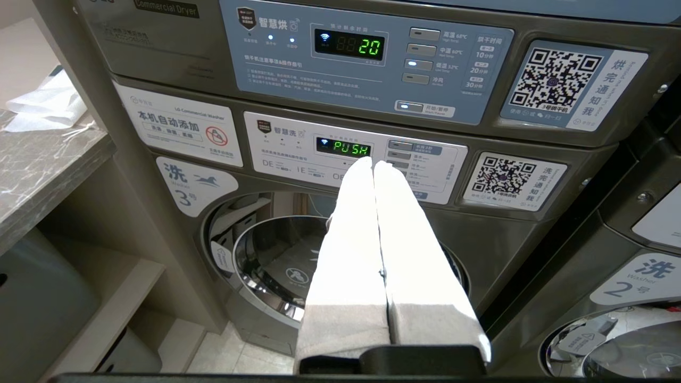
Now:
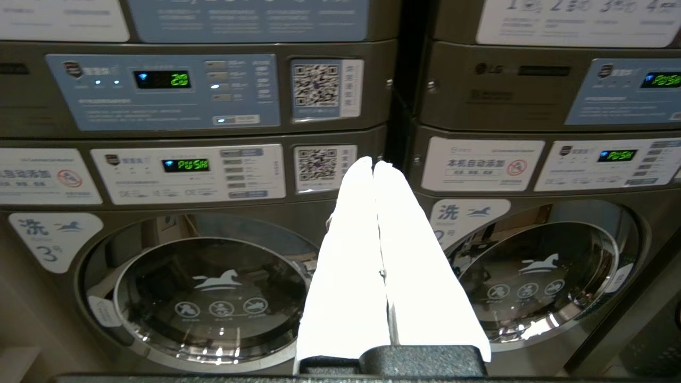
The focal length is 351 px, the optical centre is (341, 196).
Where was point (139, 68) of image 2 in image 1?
[324, 27]
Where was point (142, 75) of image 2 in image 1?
[325, 36]
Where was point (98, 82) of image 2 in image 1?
[271, 37]
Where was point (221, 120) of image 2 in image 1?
[405, 106]
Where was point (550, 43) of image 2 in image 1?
out of view
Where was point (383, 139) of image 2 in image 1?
[603, 161]
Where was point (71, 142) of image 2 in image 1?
[225, 100]
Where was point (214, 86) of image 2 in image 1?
[412, 62]
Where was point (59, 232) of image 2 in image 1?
[197, 182]
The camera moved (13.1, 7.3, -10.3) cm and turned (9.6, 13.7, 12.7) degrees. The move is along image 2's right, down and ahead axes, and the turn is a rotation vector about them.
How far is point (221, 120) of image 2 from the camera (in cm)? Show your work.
Match in image 1: (405, 106)
Lens distortion: small
Without the rotation = (405, 106) rotated by (-9.6, -13.7, -12.7) degrees = (306, 165)
Disparity in x = 306 - 221 = 85 px
Pixels from centre = 306 - 341 = -35 px
Depth = (focal length · move right - pixels from centre · move ahead) / disparity = (351 · 13.1 - (-35) · (-10.3)) / 85 = (4598.1 - 360.5) / 85 = 4237.6 / 85 = 49.9 cm
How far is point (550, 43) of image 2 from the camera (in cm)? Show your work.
Match in image 1: out of view, so can't triangulate
Estimated depth ≈ 48.0 cm
